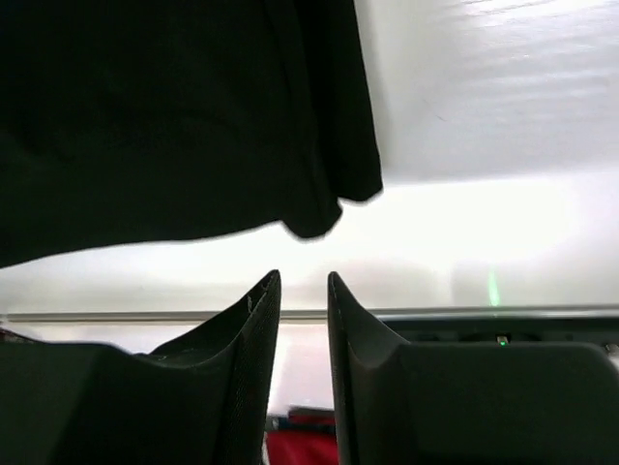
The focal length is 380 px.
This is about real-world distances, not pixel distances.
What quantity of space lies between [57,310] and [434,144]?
15.78 inches

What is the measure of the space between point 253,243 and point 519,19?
17.9 centimetres

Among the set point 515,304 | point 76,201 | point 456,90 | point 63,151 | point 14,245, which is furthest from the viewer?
point 515,304

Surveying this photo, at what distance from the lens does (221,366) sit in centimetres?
6.6

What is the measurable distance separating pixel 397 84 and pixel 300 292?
0.194m

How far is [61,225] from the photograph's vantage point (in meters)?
0.233

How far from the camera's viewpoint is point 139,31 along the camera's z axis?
12.8 cm

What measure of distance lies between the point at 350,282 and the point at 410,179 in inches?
4.54

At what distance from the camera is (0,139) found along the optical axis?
17.3 cm

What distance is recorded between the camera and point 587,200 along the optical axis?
18.5cm

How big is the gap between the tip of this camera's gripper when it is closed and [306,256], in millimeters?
101

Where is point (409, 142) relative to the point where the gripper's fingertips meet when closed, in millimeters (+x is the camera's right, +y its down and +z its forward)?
(45, -57, 15)

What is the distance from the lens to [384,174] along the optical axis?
7.15 inches

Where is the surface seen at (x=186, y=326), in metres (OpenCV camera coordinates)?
(-0.129, 0.095, 0.369)

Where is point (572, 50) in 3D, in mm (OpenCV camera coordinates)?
(85, -59, 125)

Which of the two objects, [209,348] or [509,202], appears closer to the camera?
[209,348]

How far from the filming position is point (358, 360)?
6.4cm

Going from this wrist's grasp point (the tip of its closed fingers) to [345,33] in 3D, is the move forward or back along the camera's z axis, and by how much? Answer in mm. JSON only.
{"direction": "back", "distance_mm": 24}

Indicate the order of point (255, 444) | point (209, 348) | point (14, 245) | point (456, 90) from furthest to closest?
point (14, 245)
point (456, 90)
point (255, 444)
point (209, 348)

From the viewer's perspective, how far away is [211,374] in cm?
6.0

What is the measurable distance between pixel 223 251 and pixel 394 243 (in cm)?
11.1

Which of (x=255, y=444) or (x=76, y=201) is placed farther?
(x=76, y=201)

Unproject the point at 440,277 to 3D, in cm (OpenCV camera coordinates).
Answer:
(8.4, 3.3, 26.2)

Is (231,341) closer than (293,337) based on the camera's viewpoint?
Yes

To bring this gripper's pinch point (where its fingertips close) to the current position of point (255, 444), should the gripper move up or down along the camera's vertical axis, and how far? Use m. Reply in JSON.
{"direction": "down", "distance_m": 0.038}

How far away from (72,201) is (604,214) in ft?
0.939

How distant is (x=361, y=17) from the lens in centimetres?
12.2
